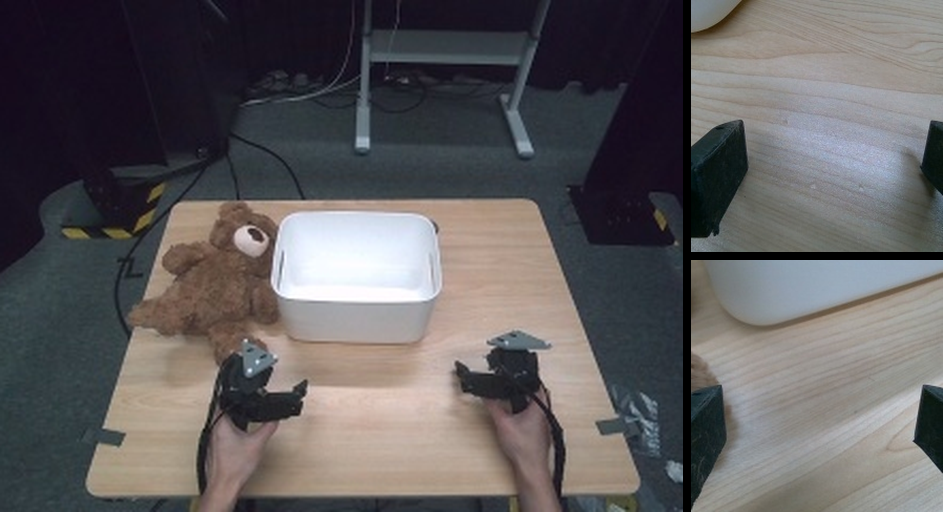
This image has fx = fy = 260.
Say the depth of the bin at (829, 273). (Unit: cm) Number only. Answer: 16
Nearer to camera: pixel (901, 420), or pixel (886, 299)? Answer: pixel (901, 420)
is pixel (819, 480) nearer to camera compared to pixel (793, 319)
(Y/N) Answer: Y
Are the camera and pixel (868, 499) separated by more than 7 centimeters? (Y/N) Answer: Y
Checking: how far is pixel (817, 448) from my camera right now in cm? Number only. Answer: 15
